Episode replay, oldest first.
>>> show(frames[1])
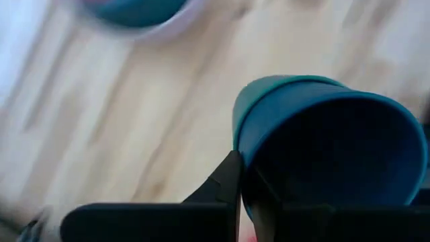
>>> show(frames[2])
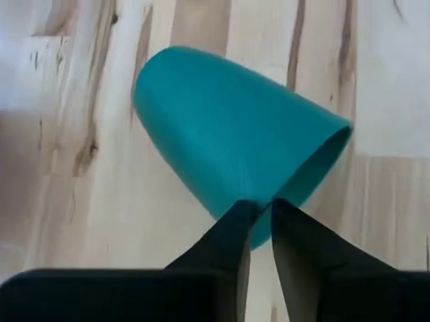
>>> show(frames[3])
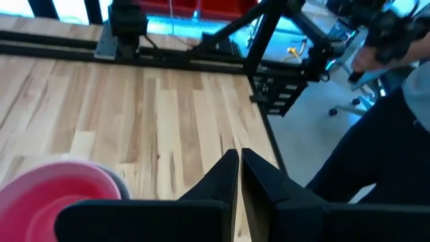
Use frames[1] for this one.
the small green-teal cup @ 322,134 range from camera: 15.0 cm.
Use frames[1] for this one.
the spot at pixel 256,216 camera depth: 7.4 cm.
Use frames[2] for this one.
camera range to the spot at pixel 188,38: 21.7 cm.
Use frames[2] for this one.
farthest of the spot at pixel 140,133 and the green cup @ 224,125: The spot at pixel 140,133.
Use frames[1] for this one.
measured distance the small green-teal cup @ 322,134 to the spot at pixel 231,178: 10.5 cm.
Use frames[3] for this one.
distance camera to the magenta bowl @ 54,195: 30.7 cm.
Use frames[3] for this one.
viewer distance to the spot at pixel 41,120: 44.6 cm.
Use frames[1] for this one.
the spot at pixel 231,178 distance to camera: 7.2 cm.
